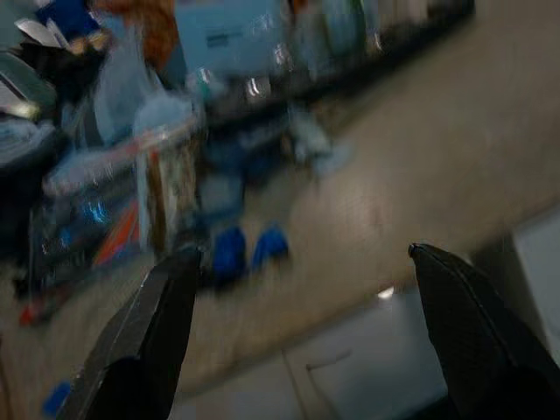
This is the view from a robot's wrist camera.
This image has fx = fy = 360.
[INFO] less depth (pixel column 456, row 283 vs pixel column 358, row 281): pixel column 456, row 283
[INFO] extra camera distance pixel column 232, row 26 compared to pixel column 399, row 137: 127 mm
[INFO] pixel column 87, row 323 z-depth: 216 mm
